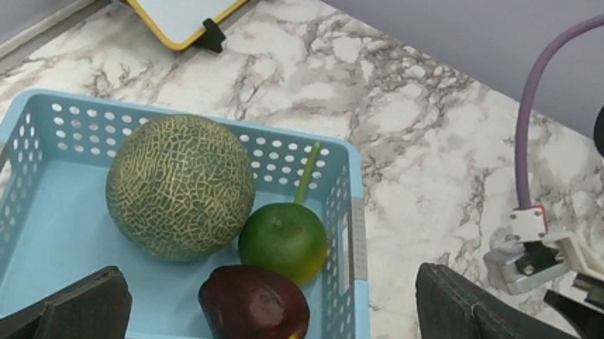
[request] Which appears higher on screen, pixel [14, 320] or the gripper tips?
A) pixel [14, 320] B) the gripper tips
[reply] B) the gripper tips
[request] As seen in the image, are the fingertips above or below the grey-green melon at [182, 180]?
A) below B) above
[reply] A) below
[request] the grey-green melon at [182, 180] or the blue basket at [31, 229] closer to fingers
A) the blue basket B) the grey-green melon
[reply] B) the grey-green melon
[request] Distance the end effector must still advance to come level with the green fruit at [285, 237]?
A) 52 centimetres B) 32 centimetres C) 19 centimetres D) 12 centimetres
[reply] C) 19 centimetres
